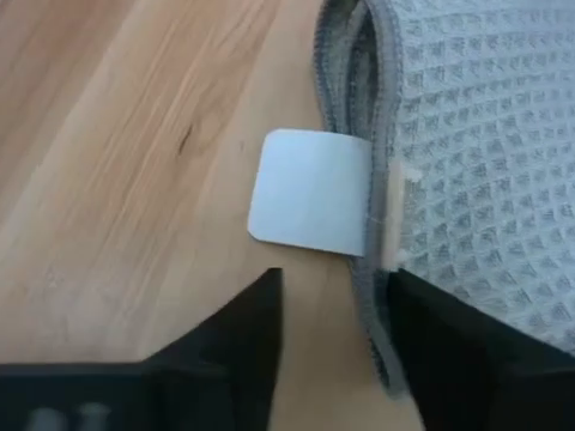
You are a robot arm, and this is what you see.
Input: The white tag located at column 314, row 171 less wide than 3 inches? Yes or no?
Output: Yes
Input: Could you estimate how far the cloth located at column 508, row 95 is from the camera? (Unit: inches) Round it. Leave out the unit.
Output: 5
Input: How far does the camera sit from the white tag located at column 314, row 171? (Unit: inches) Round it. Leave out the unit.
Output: 4
